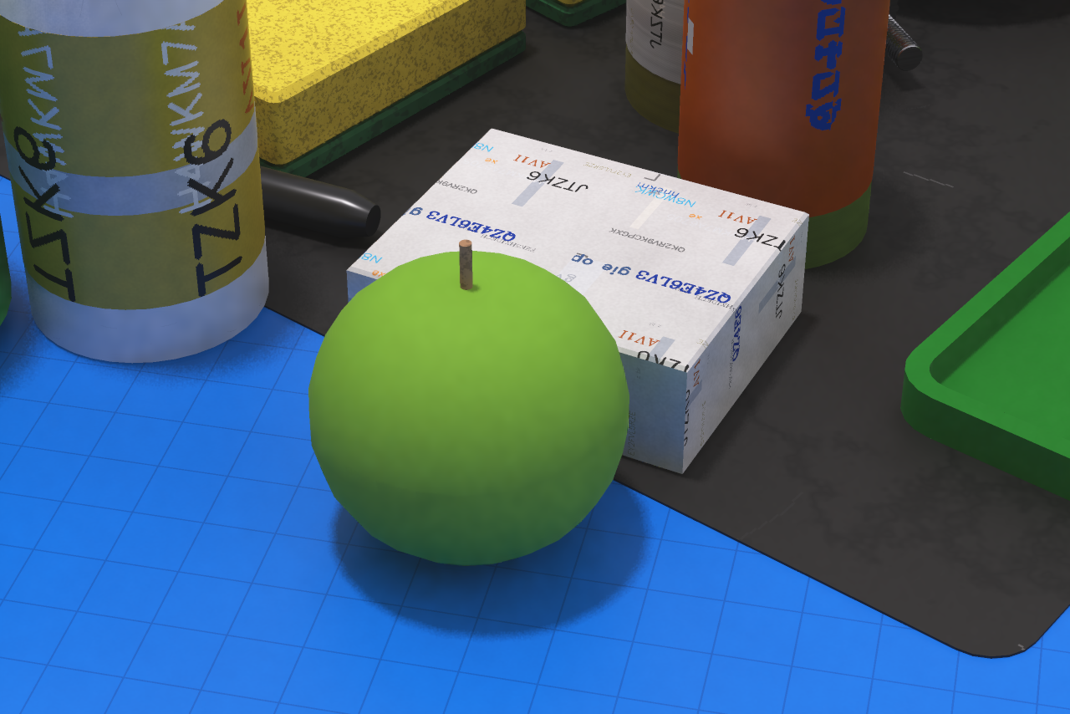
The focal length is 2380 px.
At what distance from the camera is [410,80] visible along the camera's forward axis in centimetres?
62.7

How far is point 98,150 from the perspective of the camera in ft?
1.68

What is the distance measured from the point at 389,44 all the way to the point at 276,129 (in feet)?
0.14

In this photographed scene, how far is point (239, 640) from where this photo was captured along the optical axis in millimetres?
474

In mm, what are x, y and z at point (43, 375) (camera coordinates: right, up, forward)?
(-112, -4, 544)

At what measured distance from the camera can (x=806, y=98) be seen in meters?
0.55

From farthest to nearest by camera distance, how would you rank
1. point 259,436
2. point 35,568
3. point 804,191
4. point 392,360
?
point 804,191
point 259,436
point 35,568
point 392,360

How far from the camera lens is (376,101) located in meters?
0.62

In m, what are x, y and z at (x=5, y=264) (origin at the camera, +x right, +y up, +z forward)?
(-0.123, 0.021, 0.552)

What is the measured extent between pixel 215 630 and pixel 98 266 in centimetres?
9.9

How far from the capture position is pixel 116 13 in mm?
494

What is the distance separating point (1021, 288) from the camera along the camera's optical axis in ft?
1.82

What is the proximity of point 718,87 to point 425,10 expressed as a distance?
0.342 feet

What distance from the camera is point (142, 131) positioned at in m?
0.51

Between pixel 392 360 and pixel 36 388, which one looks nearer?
pixel 392 360

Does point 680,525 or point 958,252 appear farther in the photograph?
point 958,252

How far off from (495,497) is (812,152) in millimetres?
145

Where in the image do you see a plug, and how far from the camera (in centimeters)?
(318,205), 58.2 centimeters
